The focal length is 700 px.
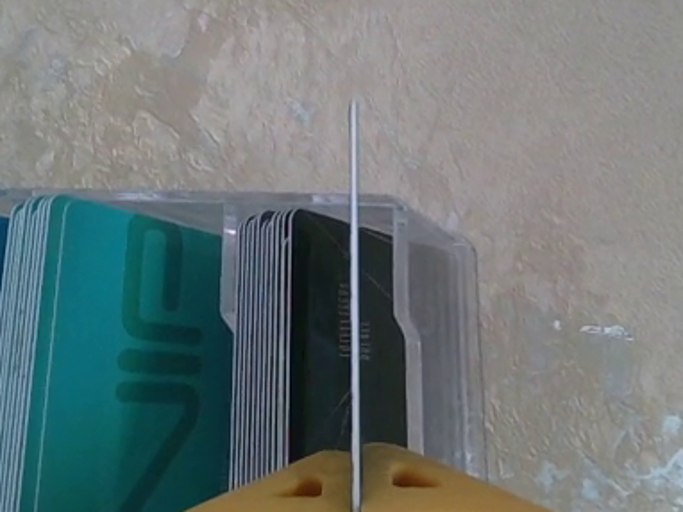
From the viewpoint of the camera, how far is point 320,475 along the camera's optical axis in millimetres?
84

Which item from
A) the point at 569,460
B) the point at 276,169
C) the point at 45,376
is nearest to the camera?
the point at 45,376

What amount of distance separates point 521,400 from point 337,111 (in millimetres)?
90

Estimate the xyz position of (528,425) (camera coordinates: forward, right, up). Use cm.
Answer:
(17.0, 4.5, -4.1)

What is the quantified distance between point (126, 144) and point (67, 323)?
88mm

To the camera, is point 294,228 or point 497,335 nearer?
point 294,228

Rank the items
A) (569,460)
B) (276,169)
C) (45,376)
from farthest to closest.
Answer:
(276,169) > (569,460) > (45,376)

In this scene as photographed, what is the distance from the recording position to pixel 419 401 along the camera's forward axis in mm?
136

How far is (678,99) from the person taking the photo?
18.3cm

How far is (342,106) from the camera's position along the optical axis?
0.632 feet

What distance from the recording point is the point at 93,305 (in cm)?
12.5

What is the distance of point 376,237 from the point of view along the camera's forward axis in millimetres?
137

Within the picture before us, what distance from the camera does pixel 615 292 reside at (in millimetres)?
174

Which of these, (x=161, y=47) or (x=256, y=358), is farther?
(x=161, y=47)

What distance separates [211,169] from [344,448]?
94 mm

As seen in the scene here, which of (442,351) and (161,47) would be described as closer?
(442,351)

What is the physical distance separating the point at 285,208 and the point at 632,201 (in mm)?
98

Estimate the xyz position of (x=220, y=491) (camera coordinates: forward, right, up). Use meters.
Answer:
(0.138, -0.023, -0.046)

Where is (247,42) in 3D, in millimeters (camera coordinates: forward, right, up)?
(200, -27, 62)

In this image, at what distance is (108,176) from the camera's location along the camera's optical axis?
196mm

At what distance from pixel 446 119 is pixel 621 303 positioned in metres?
0.066

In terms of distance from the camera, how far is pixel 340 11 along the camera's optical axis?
19.9 cm

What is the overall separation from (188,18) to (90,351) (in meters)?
0.118
